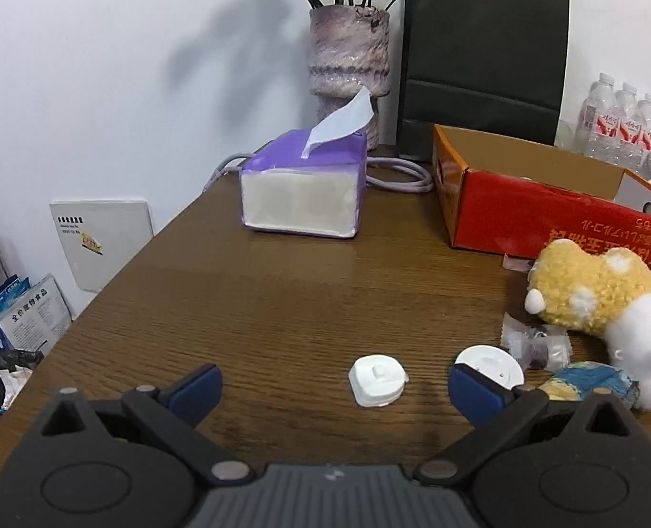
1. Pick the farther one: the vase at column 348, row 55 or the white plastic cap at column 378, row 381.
vase
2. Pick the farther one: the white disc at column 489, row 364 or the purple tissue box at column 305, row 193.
purple tissue box
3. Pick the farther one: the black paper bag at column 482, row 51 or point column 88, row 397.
black paper bag at column 482, row 51
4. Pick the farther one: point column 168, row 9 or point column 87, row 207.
point column 87, row 207
